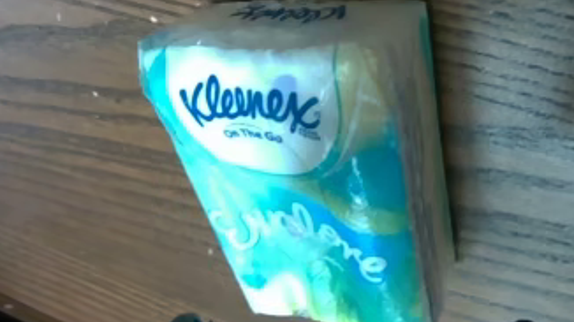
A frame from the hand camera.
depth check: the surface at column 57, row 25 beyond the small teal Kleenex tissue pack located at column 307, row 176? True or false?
true

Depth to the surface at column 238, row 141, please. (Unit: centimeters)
approx. 10.8 centimeters

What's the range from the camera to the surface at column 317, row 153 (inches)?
approx. 4.0 inches

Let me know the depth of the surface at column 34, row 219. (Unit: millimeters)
approx. 242 millimeters

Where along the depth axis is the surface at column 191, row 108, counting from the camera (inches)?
approx. 4.4 inches

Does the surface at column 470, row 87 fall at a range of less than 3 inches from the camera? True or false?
false

